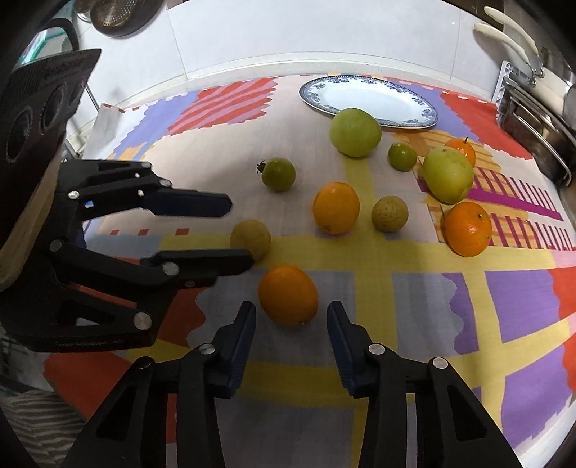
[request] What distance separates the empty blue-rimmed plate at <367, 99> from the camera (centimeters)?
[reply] 28.0 centimeters
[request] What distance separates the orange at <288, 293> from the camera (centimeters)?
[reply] 11.0 centimeters
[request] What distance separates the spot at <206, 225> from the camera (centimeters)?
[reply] 17.4 centimeters
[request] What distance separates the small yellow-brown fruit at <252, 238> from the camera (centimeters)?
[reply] 13.8 centimeters
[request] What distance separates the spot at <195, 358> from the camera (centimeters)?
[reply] 6.6 centimeters
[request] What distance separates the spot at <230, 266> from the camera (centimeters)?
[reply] 11.6 centimeters
